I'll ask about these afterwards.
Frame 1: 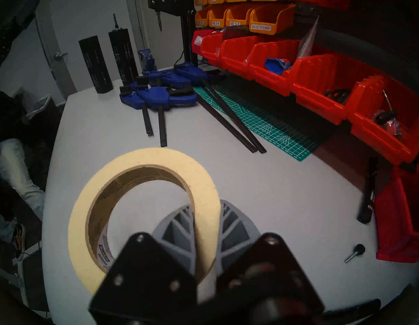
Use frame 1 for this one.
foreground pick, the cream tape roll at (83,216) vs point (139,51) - The cream tape roll at (83,216)
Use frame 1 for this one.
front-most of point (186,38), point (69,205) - Point (69,205)
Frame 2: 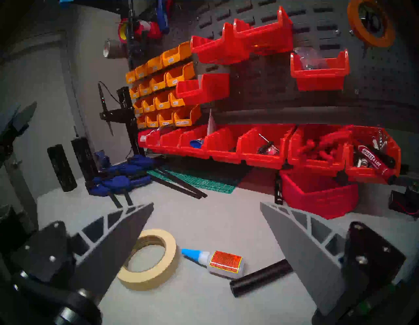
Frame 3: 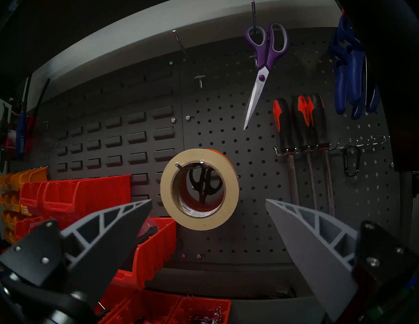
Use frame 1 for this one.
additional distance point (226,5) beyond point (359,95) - 27.0 centimeters
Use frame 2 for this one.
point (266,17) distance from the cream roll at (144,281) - 65.1 centimeters
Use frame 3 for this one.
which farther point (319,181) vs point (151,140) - Point (151,140)
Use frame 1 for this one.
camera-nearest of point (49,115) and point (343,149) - Point (343,149)
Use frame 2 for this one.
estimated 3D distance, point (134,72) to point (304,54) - 70.1 centimeters
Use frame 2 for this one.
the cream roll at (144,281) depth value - 20.8 centimeters
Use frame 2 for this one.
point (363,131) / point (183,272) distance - 48.7 centimeters
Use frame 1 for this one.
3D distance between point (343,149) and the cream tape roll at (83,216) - 42.1 centimeters
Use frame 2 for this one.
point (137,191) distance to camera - 52.3 centimeters
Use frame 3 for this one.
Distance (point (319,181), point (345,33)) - 26.3 centimeters
